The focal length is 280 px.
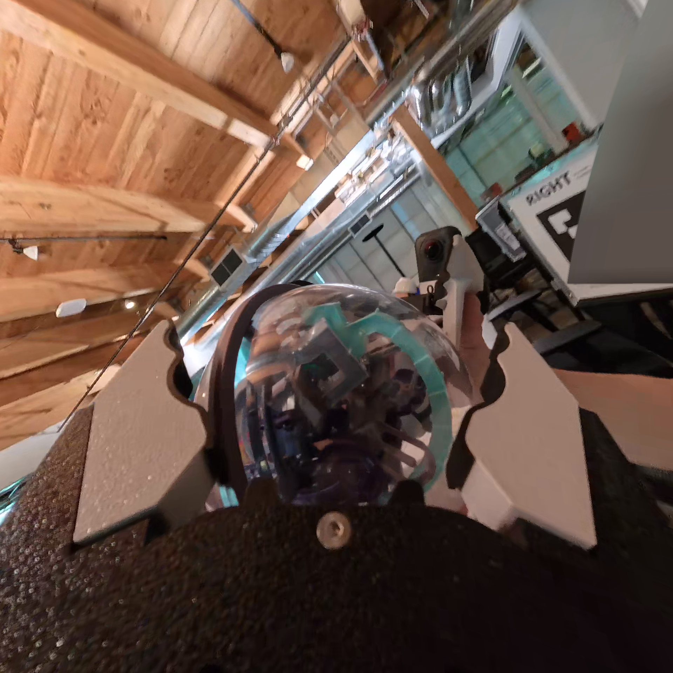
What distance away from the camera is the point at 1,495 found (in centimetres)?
434.8

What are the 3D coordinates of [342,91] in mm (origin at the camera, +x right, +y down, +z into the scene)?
(65, -2731, 3150)

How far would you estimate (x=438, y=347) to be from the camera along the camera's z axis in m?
0.138

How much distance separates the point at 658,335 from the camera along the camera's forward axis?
0.807 meters

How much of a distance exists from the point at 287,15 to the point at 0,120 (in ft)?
7.334

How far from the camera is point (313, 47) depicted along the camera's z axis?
2.782 m

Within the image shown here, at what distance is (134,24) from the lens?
179.1cm

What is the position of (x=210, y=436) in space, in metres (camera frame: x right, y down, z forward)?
(-0.032, 0.025, 0.071)

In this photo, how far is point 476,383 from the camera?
0.641 ft

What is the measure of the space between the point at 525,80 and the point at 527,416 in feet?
17.616

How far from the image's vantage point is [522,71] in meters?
3.593

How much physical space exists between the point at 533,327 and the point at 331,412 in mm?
3148

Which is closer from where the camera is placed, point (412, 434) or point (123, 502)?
point (123, 502)

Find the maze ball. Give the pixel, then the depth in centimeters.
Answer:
[327, 382], 12.1 centimeters

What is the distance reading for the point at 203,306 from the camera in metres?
4.616

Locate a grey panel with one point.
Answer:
(626, 145)

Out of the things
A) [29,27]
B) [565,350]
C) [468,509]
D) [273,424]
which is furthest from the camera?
[29,27]

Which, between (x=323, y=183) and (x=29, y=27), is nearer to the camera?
(x=29, y=27)

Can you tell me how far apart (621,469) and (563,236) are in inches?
26.65
